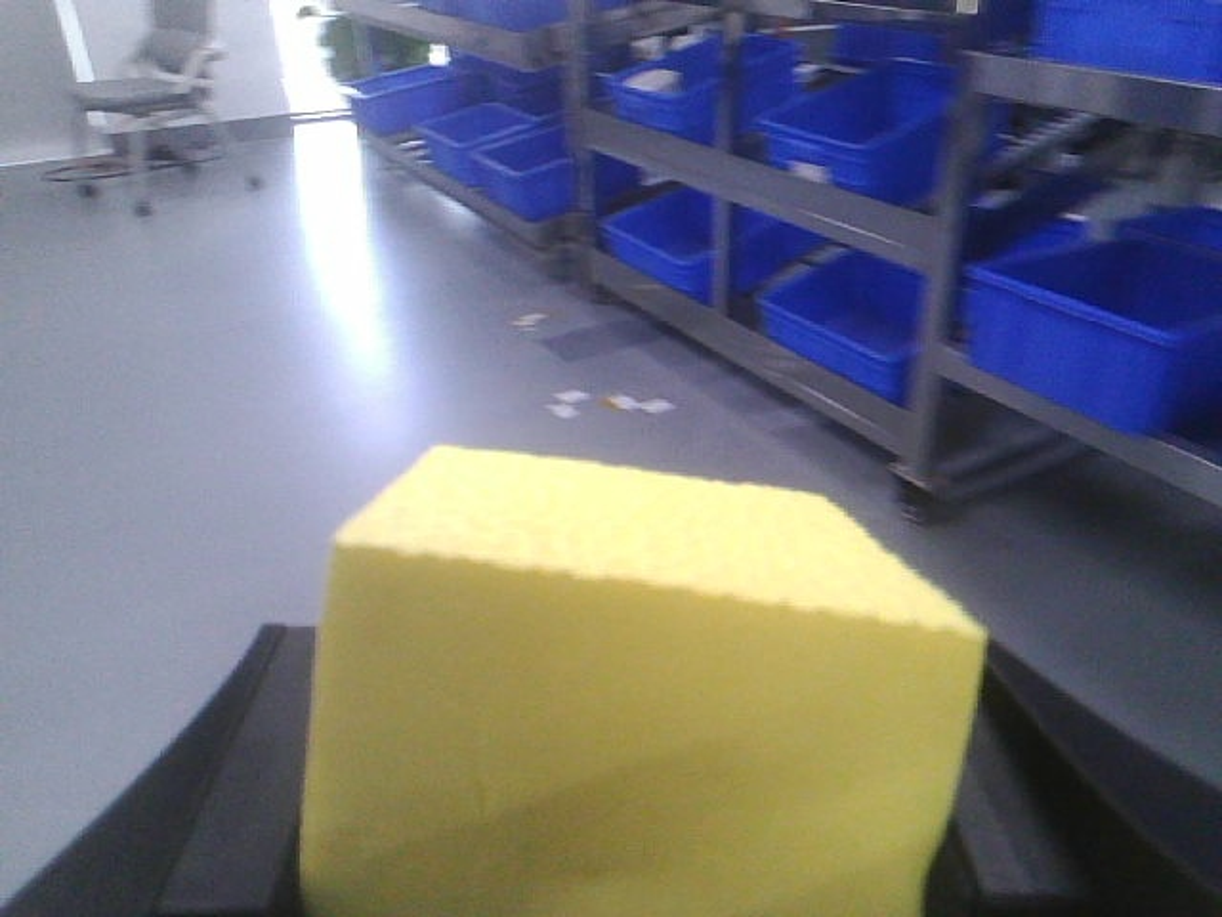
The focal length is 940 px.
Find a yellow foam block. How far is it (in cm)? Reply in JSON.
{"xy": [617, 692], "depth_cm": 7.8}
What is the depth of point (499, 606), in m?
0.08
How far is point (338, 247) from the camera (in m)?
3.43
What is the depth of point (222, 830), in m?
0.08
